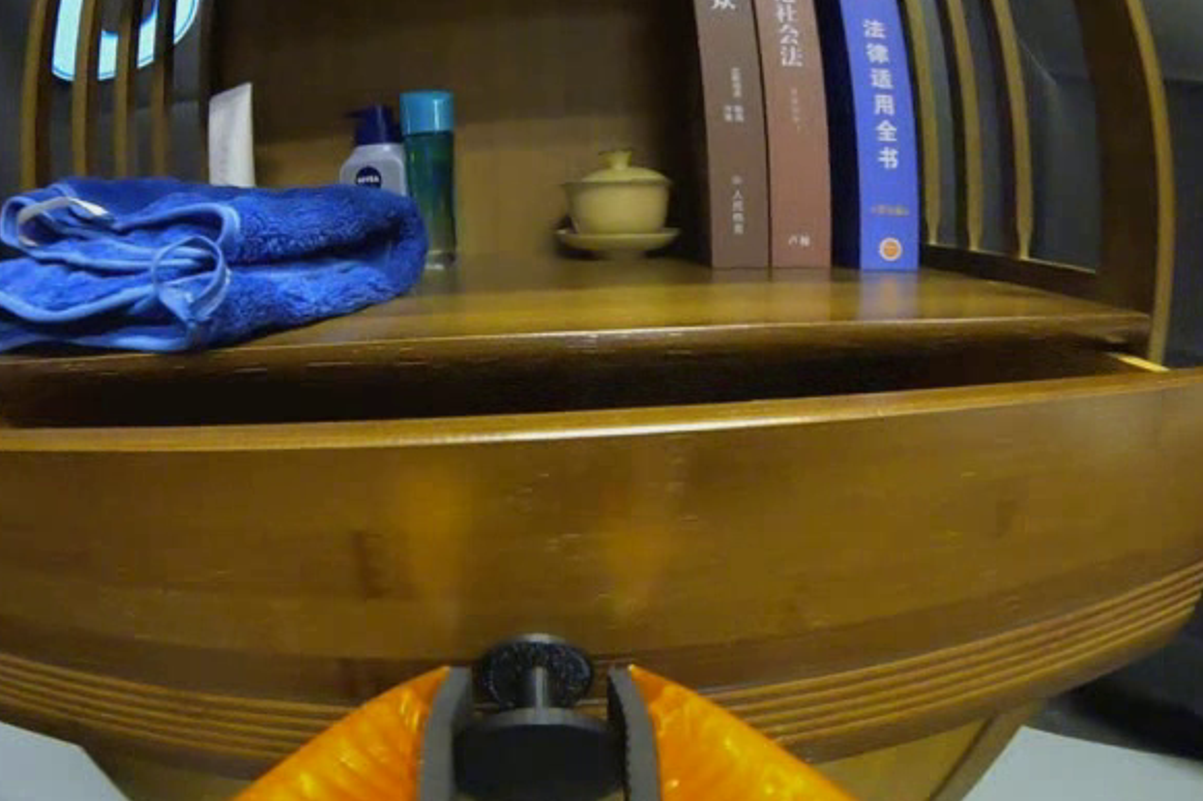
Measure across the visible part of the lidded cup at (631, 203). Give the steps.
Real size ≈ 6.8 cm
Opposite edges: (566, 203), (667, 203)
Size in pixels = 667 − 566 = 101 px
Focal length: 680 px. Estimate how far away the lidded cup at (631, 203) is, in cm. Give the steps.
Depth = focal length × real size ÷ size in pixels = 680 × 6.8 ÷ 101 = 45.8 cm
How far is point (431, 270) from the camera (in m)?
0.44
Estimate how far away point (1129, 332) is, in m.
0.20
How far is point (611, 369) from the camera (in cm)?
20.3
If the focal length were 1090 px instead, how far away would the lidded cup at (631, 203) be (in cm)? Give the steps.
Depth = focal length × real size ÷ size in pixels = 1090 × 6.8 ÷ 101 = 73.4 cm
